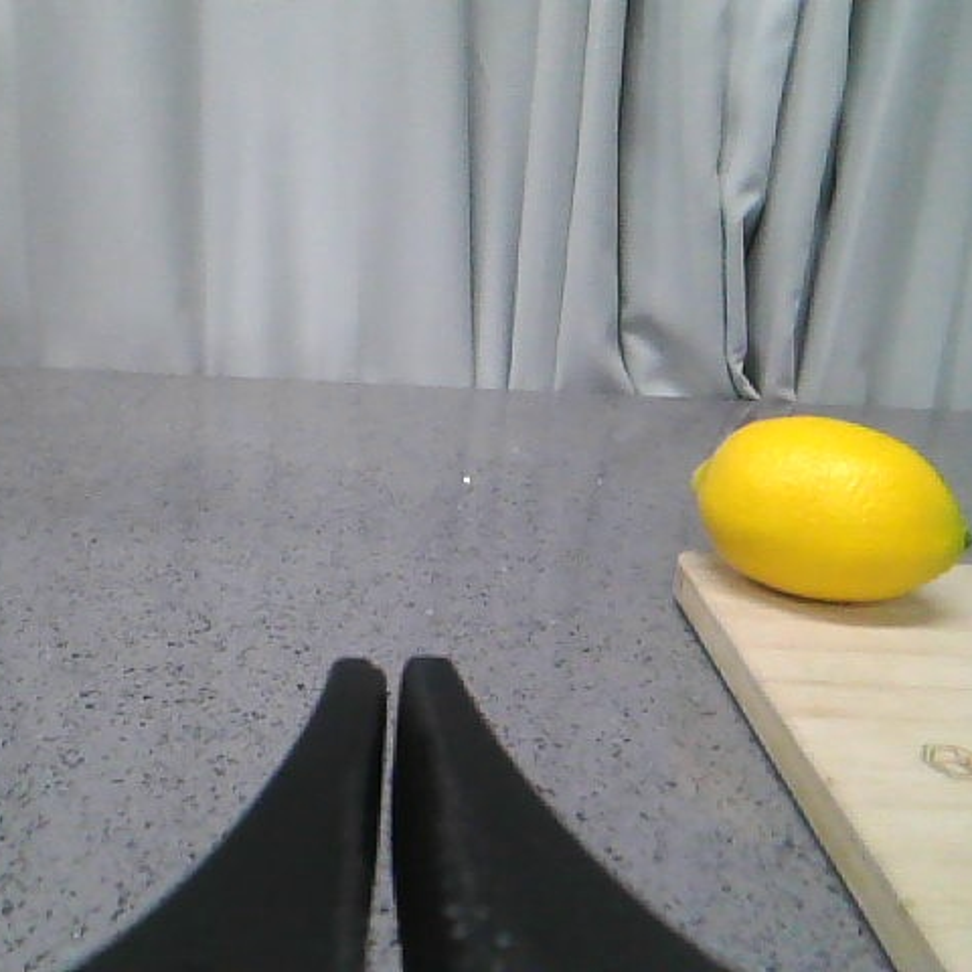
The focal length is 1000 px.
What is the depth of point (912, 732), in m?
0.287
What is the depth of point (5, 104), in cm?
66.4
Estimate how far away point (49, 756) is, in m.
0.288
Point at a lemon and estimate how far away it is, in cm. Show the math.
Position in the image: (823, 507)
Edge pixels: (832, 418), (832, 600)
Apparent size = 600 - 418 = 182 px
Real size: about 6.5 cm
Depth = focal length * real size / apparent size = 1000 * 6.5 / 182 = 35.7 cm
